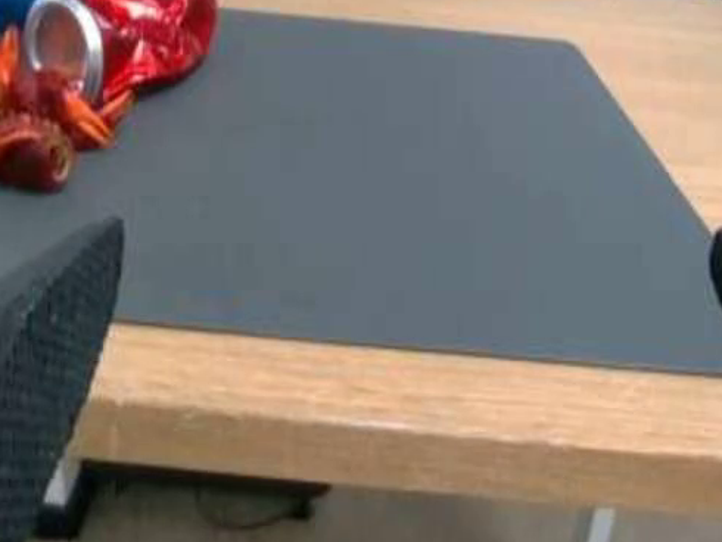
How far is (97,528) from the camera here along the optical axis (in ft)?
3.80

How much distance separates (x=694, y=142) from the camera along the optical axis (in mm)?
433

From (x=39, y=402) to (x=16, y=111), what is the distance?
1.046 ft

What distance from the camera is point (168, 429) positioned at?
0.782 feet

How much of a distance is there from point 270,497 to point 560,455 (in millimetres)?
1067

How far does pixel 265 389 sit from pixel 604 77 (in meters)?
0.38

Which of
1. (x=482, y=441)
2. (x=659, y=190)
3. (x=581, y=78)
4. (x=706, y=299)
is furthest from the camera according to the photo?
(x=581, y=78)

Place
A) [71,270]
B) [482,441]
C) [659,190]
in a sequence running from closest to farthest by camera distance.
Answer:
[71,270] < [482,441] < [659,190]

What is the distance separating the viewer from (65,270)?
96 mm

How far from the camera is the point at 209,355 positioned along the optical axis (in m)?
0.26

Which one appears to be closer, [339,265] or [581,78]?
[339,265]

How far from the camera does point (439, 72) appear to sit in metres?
0.52

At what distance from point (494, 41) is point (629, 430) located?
39.5cm

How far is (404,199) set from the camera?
35.7 centimetres

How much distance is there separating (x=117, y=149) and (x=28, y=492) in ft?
1.04

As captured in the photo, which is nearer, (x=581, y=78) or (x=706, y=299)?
(x=706, y=299)

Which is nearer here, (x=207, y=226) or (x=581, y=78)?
(x=207, y=226)

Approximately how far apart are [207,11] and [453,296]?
28.3 cm

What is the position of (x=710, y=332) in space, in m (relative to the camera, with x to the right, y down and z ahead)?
(0.138, 0.018, 0.282)

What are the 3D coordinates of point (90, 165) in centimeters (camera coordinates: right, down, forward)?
(-13.9, -4.1, 36.6)

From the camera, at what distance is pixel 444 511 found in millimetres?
1259

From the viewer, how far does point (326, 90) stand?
18.62 inches

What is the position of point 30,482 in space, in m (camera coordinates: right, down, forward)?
(-0.041, 0.020, 0.089)
